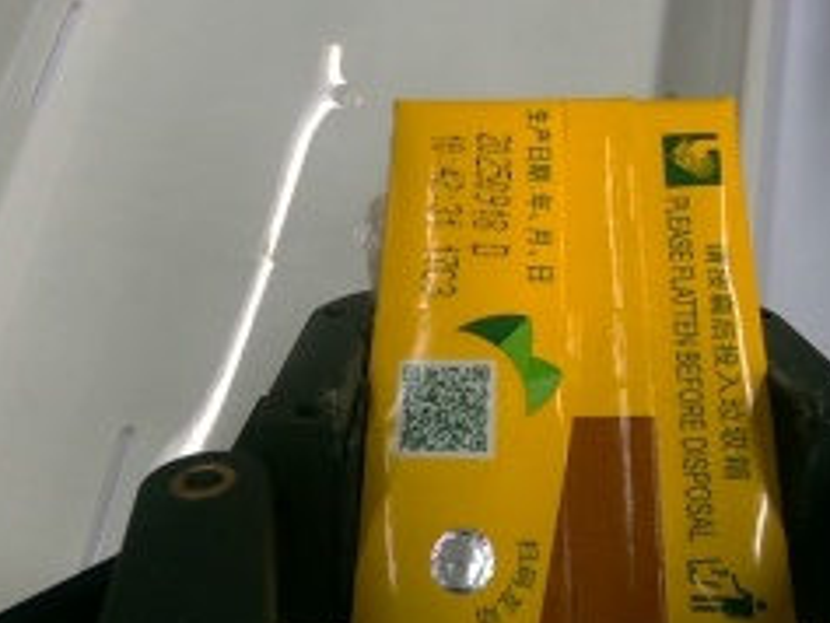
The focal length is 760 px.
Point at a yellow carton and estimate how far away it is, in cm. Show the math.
Position in the image: (572, 575)
Endpoints: (372, 404), (765, 404)
Size in the image = 765 - 372 = 393 px
Actual size ≈ 4.1 cm
Depth = focal length × actual size / size in the image = 760 × 4.1 / 393 = 7.9 cm
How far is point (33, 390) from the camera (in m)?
0.187
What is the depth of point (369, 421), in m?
0.080
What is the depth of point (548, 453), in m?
0.078
